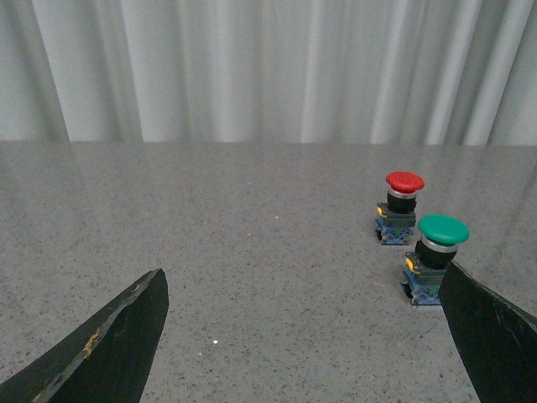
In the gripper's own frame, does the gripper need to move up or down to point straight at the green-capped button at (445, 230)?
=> down
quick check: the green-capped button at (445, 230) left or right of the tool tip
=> right
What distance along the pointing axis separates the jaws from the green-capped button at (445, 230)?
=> around 141 millimeters
